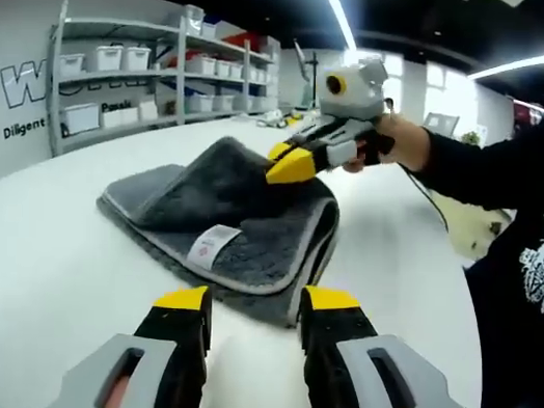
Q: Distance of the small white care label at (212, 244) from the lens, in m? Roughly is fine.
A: ~0.2 m
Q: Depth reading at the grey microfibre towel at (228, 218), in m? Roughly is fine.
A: ~0.2 m
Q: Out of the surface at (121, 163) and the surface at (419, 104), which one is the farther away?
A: the surface at (419, 104)
